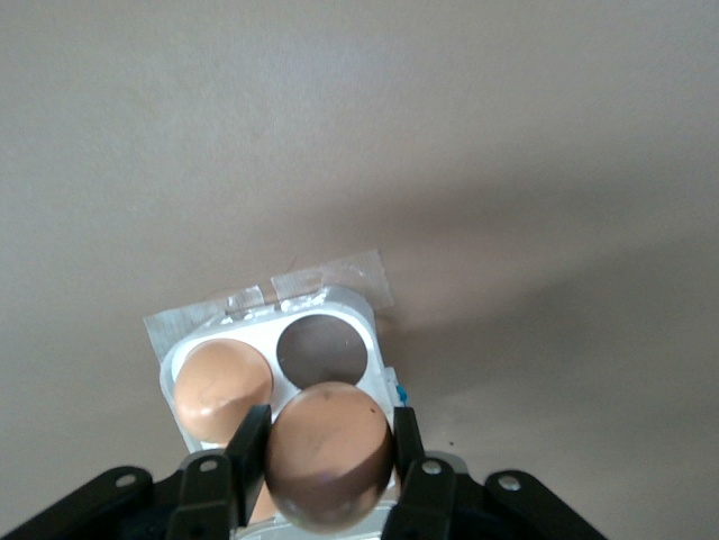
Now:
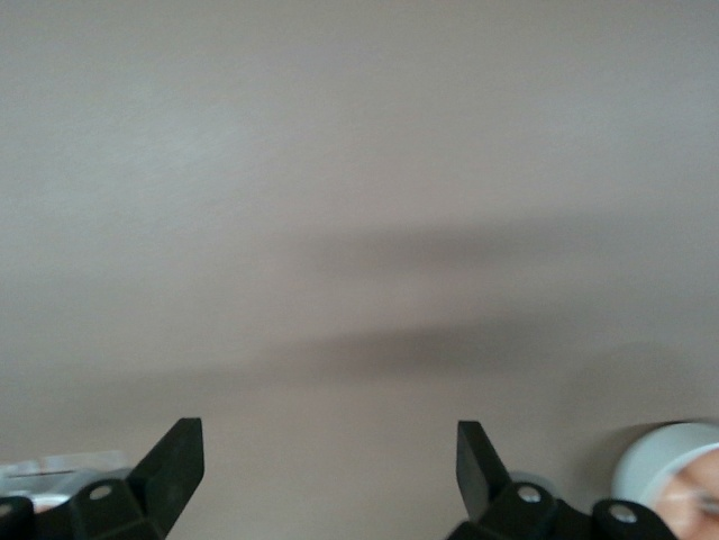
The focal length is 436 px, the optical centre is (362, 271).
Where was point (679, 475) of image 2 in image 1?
out of view
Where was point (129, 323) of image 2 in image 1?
[371, 23]
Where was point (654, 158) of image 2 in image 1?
out of view
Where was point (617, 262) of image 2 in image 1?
out of view
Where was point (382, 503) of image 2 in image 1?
out of view
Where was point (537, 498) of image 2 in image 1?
on the gripper
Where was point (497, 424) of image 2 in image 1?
out of view
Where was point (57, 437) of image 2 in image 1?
[288, 238]
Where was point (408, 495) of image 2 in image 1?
out of view
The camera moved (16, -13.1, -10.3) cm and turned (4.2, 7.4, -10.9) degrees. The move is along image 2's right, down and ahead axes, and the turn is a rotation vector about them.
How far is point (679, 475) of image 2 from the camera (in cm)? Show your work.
Match in image 1: out of view, so can't triangulate
Depth by eye ≈ 30.2 cm
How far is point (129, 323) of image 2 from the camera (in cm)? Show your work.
Match in image 1: (371, 23)
Lens distortion: small
With the camera's turn undone = (371, 23) rotated by (-4.2, -7.4, 10.9) degrees = (358, 64)
Disparity in y = 64 - 323 = -259 px
Pixels from centre = 64 - 271 = -207 px
Depth = (focal length * move down - pixels from centre * move ahead) / disparity = (436 * (-13.1) - (-207) * (-10.3)) / (-259) = (-5711.6 - 2132.1) / (-259) = -7843.7 / (-259) = 30.3 cm
